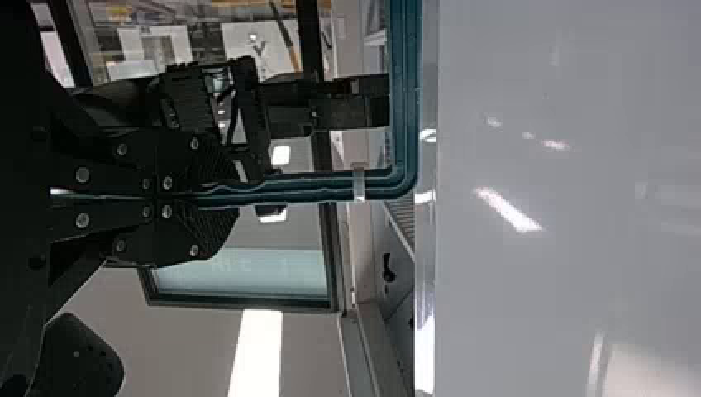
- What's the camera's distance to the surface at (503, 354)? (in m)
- Estimated at 0.278 m.
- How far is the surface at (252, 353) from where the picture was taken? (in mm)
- Around 1334 mm.
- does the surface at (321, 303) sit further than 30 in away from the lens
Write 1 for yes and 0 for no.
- 1
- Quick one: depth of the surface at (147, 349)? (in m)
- Depth: 1.398 m.
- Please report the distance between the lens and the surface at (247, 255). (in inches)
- Maybe 43.1 in.
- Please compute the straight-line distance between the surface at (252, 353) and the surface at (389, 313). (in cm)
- They're about 64.2 cm apart.
